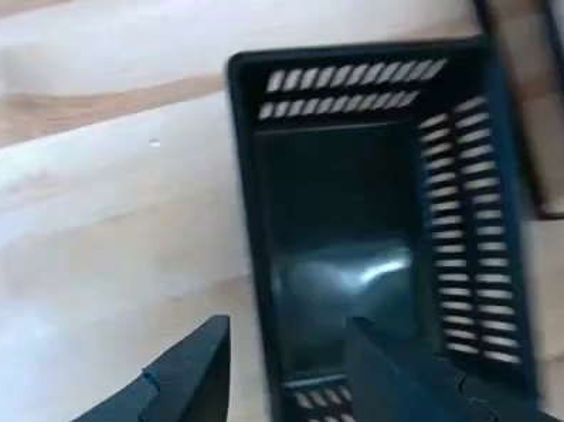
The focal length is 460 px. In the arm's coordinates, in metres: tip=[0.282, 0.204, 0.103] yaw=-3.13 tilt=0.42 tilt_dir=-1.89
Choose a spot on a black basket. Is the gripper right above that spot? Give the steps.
Black basket: pixel (379, 242)
Going straight down, the gripper lands at: (259, 318)
Offset right in the picture ≈ 0.069 m
Offset up in the picture ≈ 0.033 m
Picture right, in the arm's axes = (cos(yaw), sin(yaw)) = (cos(-3.13), sin(-3.13)) = (-1.000, -0.012)
Picture up, in the arm's axes = (-sin(yaw), cos(yaw)) = (0.012, -1.000)
Move = offset right · picture right + offset up · picture up = 0.069 · (-1.000, -0.012) + 0.033 · (0.012, -1.000) = (-0.069, -0.034) m
New position = tip + move = (0.282, 0.204) + (-0.069, -0.034) = (0.213, 0.170) m
Length of the move = √((-0.069)² + (-0.034)²) = 0.077 m
Lined up (within 0.02 m)? 0.077 ≥ 0.02, so no
